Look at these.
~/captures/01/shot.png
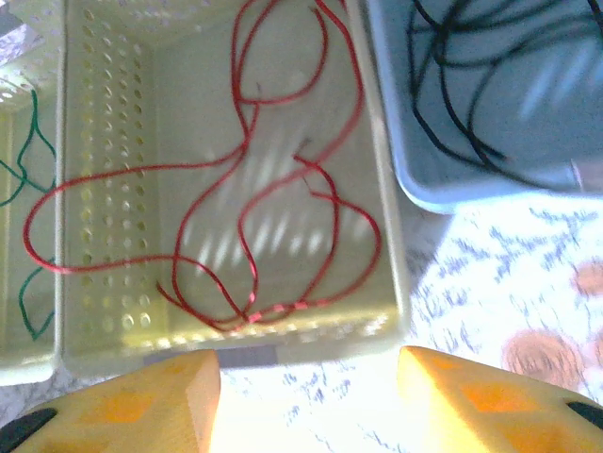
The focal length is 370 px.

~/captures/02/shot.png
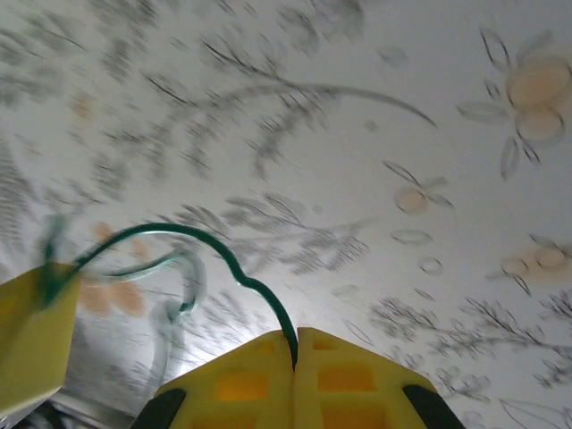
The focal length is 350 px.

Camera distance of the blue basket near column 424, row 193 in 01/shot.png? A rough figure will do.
approximately 156 mm

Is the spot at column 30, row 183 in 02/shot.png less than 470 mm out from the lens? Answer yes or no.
yes

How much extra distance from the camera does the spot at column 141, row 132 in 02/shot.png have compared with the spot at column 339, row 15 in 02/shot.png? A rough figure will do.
approximately 52 mm

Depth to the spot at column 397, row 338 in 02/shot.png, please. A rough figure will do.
approximately 127 mm

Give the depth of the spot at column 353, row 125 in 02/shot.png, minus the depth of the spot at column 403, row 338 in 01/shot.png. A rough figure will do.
-47 mm

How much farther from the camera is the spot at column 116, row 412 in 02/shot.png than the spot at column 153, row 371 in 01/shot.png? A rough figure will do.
200 mm

